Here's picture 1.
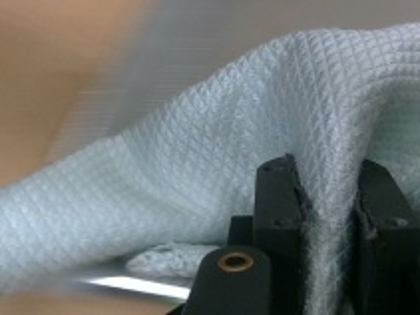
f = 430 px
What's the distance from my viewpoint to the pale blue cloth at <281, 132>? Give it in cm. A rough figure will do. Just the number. 9
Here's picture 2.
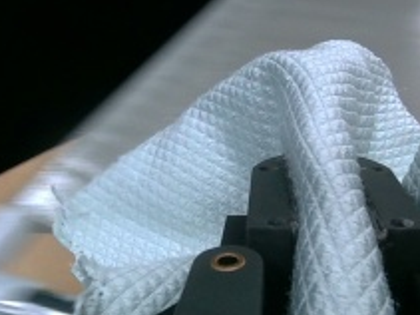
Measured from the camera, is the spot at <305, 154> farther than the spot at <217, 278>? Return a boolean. True
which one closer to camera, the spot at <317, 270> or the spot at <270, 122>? spot at <317, 270>
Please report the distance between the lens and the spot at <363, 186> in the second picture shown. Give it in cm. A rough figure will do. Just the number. 9
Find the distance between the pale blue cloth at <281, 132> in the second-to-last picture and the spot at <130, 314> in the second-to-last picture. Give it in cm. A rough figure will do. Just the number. 5
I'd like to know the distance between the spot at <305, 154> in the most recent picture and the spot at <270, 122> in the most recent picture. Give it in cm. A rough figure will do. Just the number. 3
